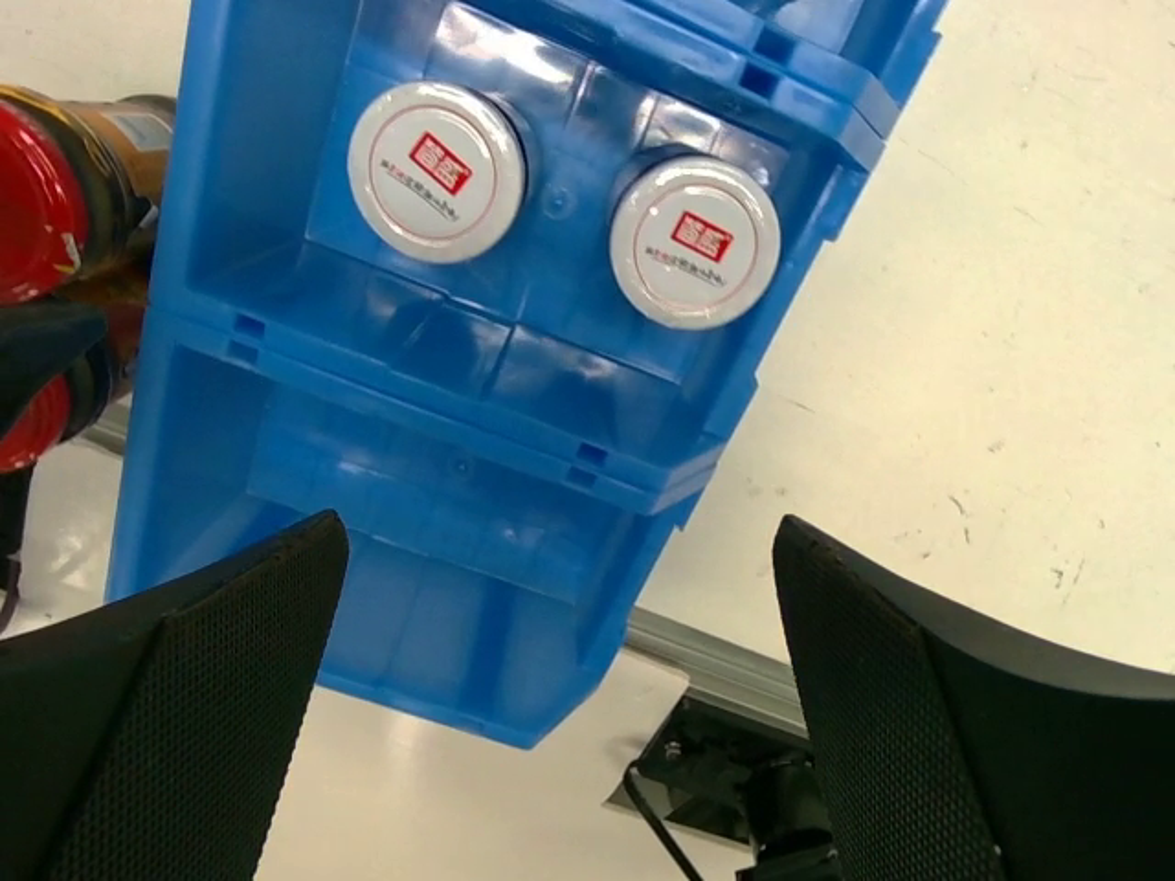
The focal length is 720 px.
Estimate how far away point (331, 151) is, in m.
0.336
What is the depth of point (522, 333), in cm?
36.6
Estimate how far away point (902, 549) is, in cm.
42.7
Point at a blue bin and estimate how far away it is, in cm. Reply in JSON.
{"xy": [511, 439], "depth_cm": 27.8}
